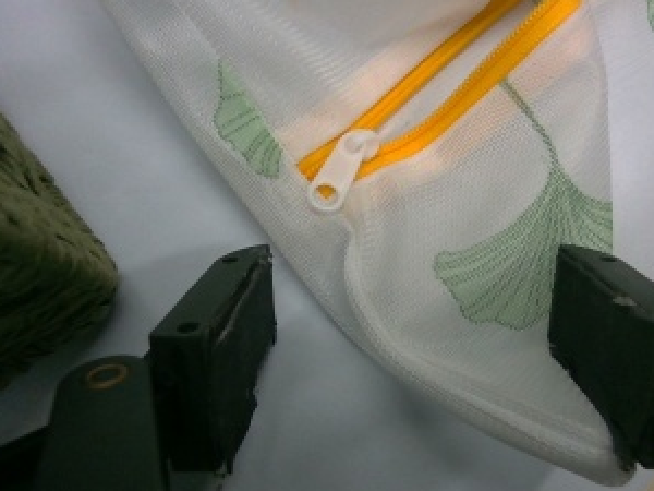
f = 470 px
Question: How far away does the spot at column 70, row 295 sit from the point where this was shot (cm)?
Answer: 8.4

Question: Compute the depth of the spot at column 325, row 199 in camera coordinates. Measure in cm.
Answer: 9.6

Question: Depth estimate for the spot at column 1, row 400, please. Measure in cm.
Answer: 8.8

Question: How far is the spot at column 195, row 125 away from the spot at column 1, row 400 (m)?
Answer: 0.060

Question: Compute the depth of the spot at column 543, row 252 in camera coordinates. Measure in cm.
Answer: 9.9

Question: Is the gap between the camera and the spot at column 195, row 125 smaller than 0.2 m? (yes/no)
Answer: Yes

